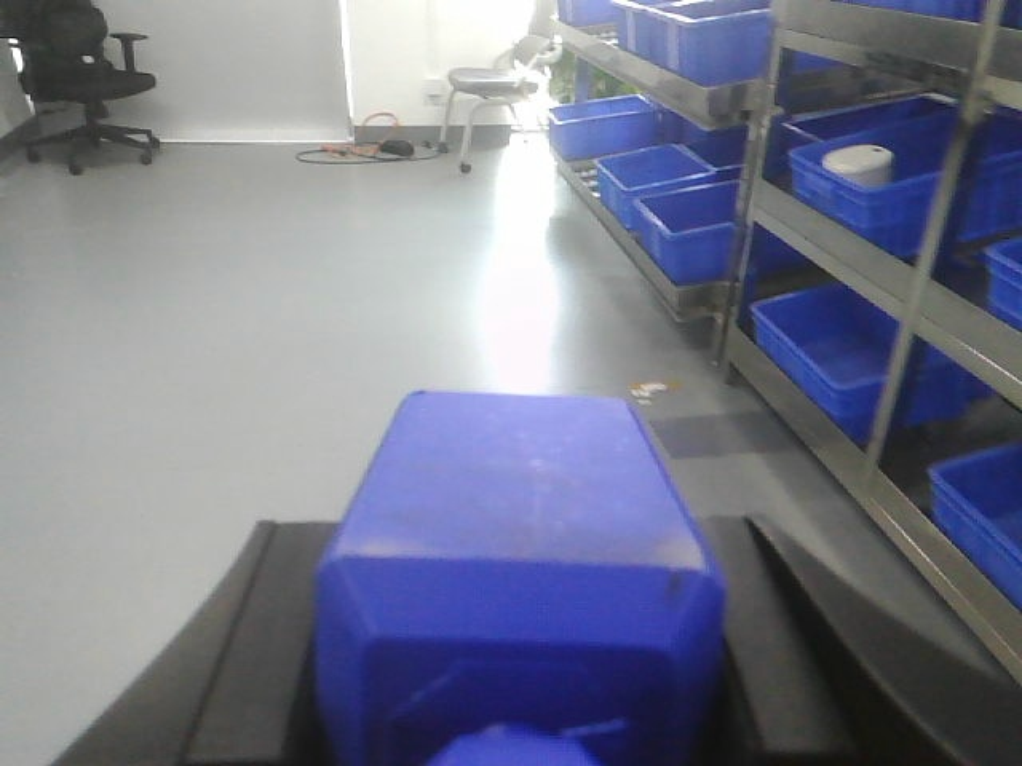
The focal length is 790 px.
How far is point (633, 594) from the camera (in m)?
0.074
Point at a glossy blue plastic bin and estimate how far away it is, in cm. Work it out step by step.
Pixel: (623, 123)
Edges: (550, 135), (657, 118)
Apparent size = sqrt((657 - 550)^2 + (135 - 118)^2) = 108 px
True size ≈ 44.3 cm
Depth = focal length * true size / apparent size = 790 * 44.3 / 108 = 324.0 cm
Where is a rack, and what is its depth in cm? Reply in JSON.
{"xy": [966, 59], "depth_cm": 120.5}
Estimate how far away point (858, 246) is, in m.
1.511
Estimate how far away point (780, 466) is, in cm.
178.8
